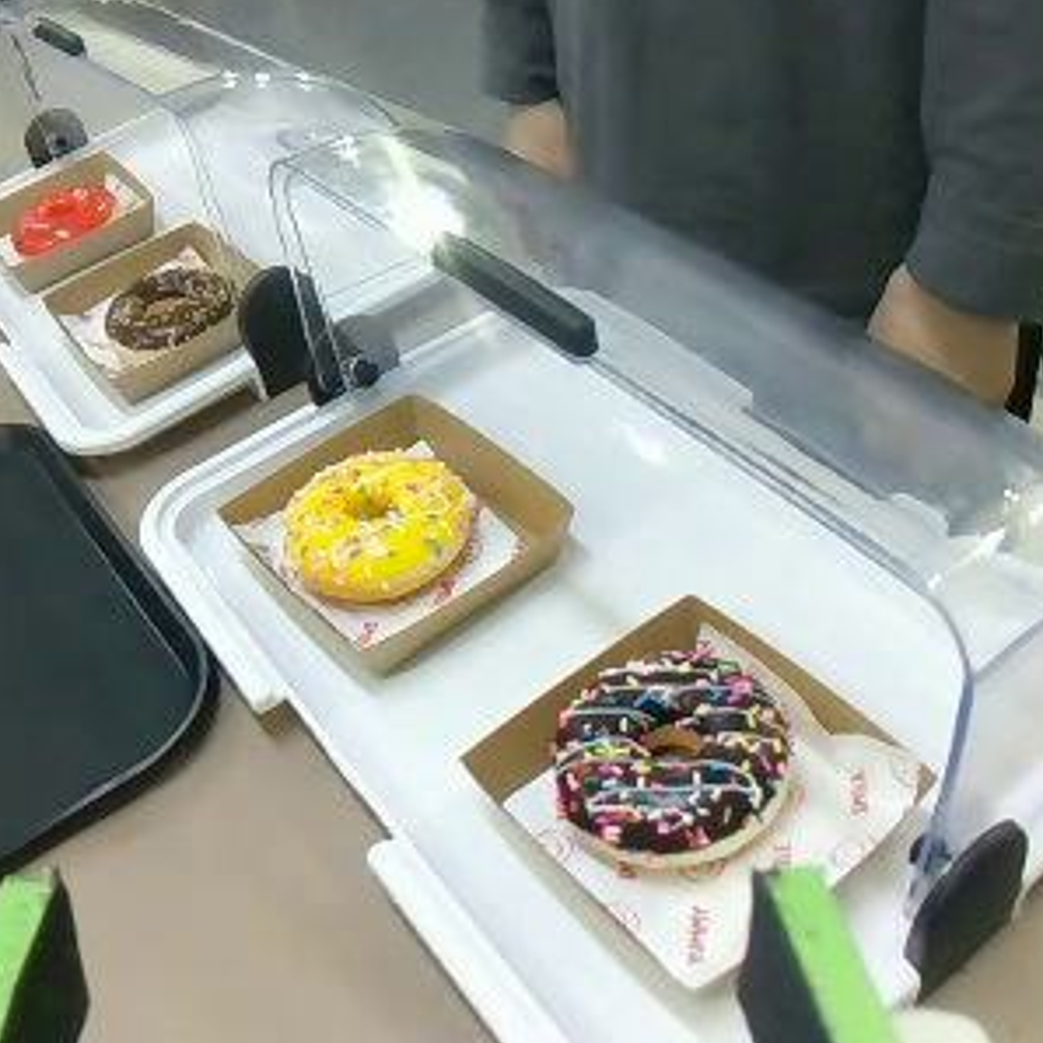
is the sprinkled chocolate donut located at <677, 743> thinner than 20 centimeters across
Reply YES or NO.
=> YES
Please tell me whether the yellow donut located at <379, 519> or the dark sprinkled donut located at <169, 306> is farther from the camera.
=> The dark sprinkled donut is more distant.
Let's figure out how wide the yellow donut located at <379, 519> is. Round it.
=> It measures about 9 centimeters.
